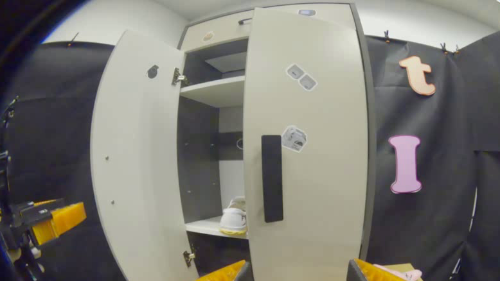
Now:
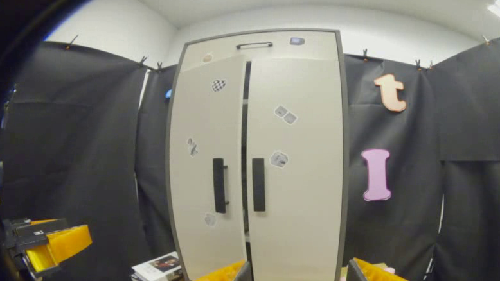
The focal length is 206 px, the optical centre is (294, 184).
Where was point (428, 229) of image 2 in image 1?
[458, 226]
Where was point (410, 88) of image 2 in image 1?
[438, 72]
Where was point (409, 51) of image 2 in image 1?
[433, 37]
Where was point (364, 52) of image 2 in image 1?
[386, 34]
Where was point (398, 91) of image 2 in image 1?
[425, 74]
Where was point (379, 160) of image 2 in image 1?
[408, 148]
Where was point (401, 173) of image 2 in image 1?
[432, 163]
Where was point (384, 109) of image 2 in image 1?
[412, 92]
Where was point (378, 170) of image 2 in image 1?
[407, 159]
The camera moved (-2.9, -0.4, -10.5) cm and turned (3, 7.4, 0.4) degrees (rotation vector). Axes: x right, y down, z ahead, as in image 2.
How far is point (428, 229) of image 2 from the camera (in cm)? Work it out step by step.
In image 1: (458, 226)
Lens distortion: too large to triangulate
Depth by eye ≈ 104.2 cm
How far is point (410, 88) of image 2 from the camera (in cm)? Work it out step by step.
In image 1: (438, 72)
Lens distortion: too large to triangulate
Depth by eye ≈ 103.7 cm
